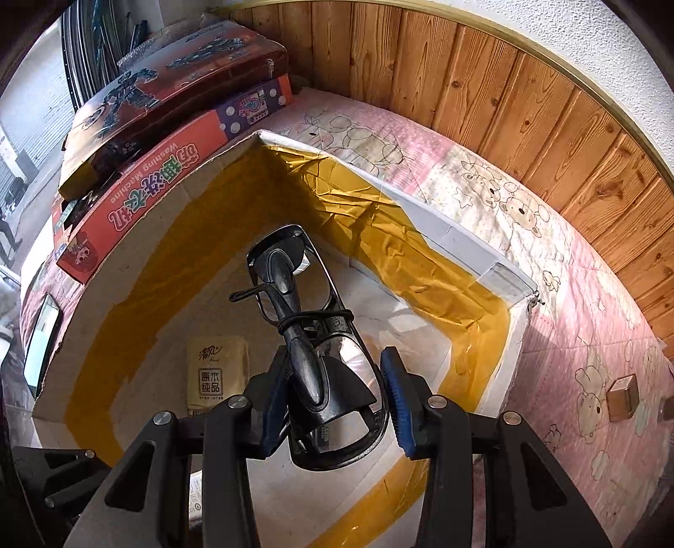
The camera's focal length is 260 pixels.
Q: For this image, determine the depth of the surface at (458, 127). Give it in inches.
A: 13.3
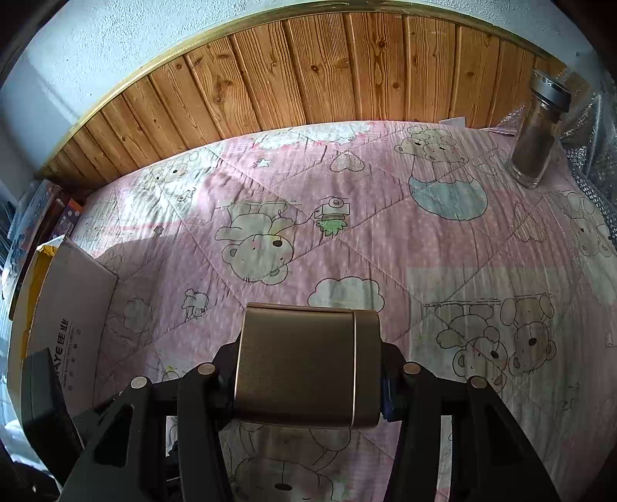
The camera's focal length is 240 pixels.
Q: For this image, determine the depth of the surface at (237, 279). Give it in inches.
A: 9.6
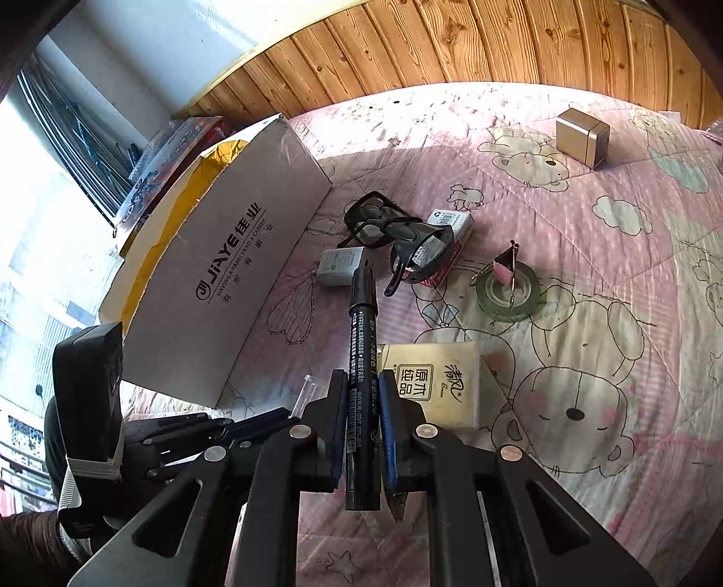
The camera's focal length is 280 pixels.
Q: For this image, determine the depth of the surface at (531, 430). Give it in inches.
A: 5.3
